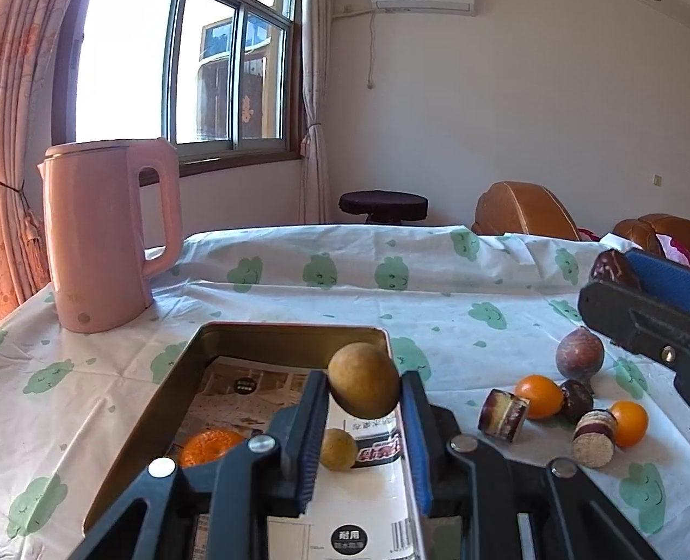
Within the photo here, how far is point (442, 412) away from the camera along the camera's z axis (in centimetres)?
9.2

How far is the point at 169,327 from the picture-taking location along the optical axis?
1.062ft

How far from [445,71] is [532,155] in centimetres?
90.7

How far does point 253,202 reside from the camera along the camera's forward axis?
1842mm

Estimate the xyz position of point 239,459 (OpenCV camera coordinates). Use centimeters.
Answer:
(-2.6, 4.3, 6.9)

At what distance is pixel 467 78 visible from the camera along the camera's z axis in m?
2.028

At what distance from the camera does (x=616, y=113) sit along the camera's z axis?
1.698m

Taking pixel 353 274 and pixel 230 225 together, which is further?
pixel 230 225

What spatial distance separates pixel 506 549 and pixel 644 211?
3113mm

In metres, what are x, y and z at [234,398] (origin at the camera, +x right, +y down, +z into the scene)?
(-0.085, 0.089, 0.233)

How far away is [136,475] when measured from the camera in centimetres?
13.4

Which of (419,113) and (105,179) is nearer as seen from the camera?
(105,179)

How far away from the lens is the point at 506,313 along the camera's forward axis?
0.366 meters

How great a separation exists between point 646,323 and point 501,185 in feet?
5.564

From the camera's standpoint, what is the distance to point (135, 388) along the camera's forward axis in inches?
9.05

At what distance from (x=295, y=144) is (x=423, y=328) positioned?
2208 mm

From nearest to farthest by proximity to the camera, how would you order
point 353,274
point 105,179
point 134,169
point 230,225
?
point 105,179 → point 134,169 → point 353,274 → point 230,225

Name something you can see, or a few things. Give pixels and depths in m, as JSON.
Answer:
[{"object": "larger tan round fruit", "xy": [363, 379], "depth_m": 0.107}, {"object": "dark round fruit", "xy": [577, 401], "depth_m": 0.193}, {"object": "small yellow-brown round fruit", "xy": [339, 448], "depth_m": 0.174}, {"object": "tall pink plastic kettle", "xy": [110, 235], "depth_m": 0.302}, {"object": "round orange tangerine", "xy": [210, 446], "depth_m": 0.149}, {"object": "mottled purple pointed fruit", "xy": [580, 353], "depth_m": 0.227}]
